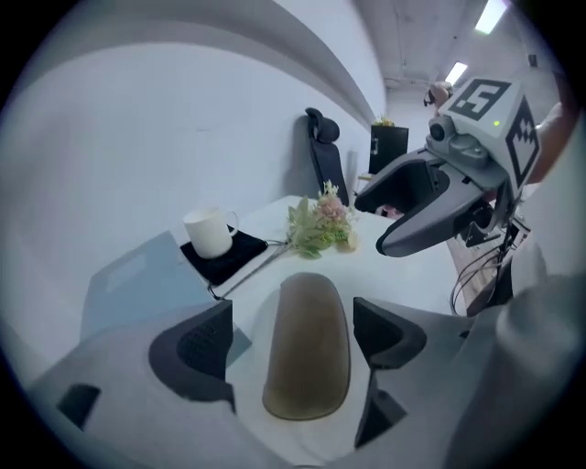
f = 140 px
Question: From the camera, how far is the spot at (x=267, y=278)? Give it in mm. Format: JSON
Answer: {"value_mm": 241}

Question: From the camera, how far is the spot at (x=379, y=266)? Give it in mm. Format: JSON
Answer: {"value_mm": 244}

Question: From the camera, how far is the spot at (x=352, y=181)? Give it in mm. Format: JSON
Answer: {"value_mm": 1255}

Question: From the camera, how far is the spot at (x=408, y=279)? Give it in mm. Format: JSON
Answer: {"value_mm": 205}

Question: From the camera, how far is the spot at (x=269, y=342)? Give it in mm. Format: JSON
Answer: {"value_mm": 149}

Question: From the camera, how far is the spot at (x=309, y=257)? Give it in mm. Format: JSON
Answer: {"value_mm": 280}

